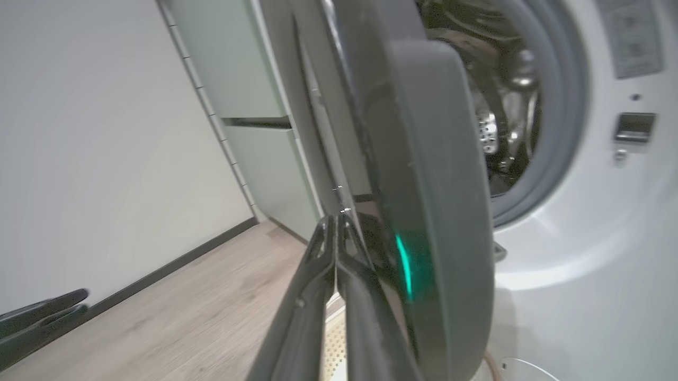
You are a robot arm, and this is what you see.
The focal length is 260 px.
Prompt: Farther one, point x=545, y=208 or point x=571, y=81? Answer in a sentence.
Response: I think point x=545, y=208.

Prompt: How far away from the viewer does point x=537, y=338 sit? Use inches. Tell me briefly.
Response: Roughly 12 in from the viewpoint.

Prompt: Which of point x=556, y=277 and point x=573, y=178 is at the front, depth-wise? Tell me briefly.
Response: Point x=573, y=178, it seems.

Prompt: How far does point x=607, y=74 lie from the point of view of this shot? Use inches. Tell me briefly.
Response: Roughly 6 in.

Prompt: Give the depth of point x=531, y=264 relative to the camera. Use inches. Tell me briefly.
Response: Depth: 10 in.

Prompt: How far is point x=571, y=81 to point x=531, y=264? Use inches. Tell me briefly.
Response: Best guess: 7 in.

